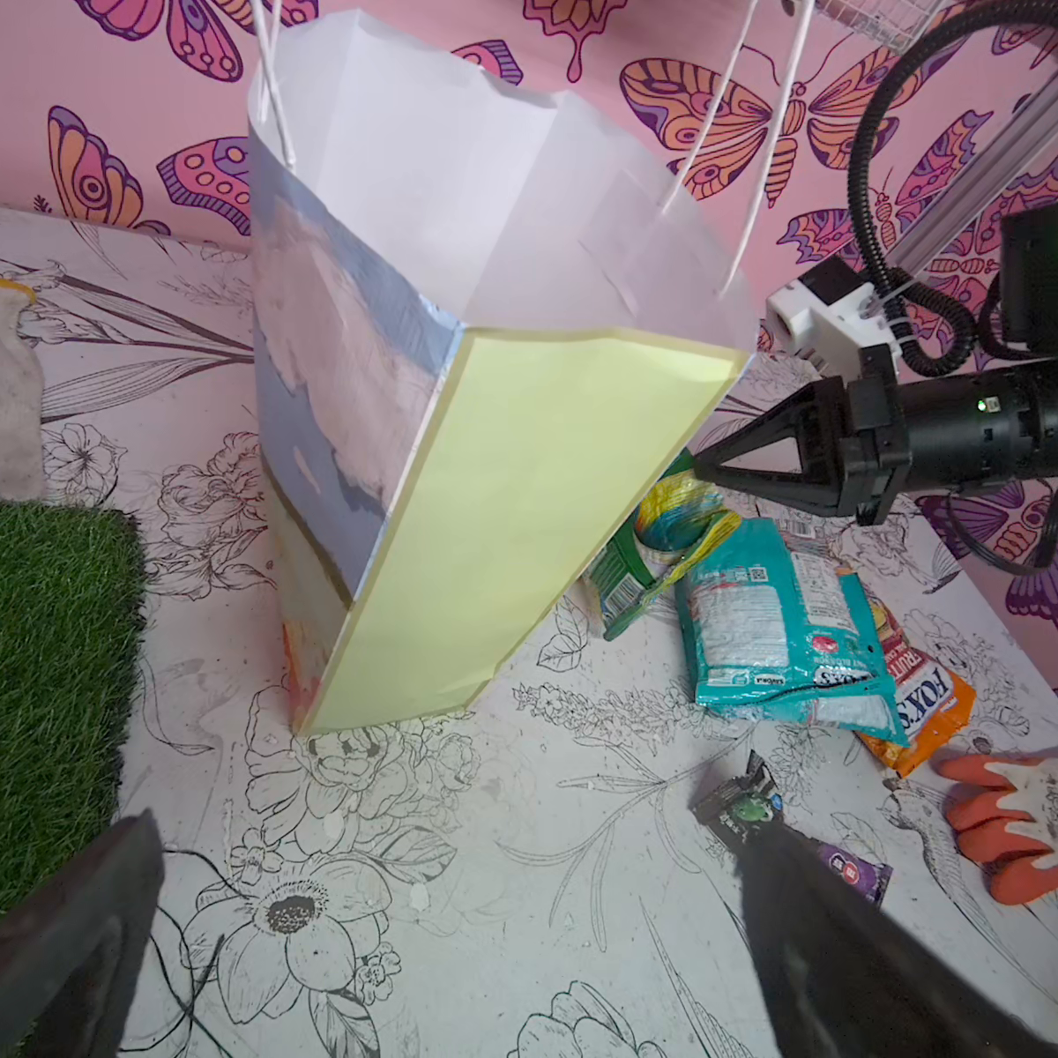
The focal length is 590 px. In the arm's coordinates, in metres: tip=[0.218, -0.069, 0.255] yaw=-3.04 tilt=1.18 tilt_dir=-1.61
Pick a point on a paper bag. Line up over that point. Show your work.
Paper bag: pixel (513, 512)
Spot straight below the gripper: (266, 982)
Error right in the image ≈ 0.050 m
Error up in the image ≈ 0.126 m
Image right, in the arm's axes = (cos(yaw), sin(yaw)) = (cos(-3.04), sin(-3.04)) = (-0.995, -0.101)
Image up, in the arm's axes = (-sin(yaw), cos(yaw)) = (0.101, -0.995)
Move = error right × image right + error up × image up = 0.050 × (-0.995, -0.101) + 0.126 × (0.101, -0.995) = (-0.037, -0.130) m
Target = tip + move = (0.218, -0.069) + (-0.037, -0.130) = (0.181, -0.199) m
Length of the move = √((-0.037)² + (-0.130)²) = 0.135 m
Lined up before the move (within 0.02 m)? 0.135 ≥ 0.02, so no
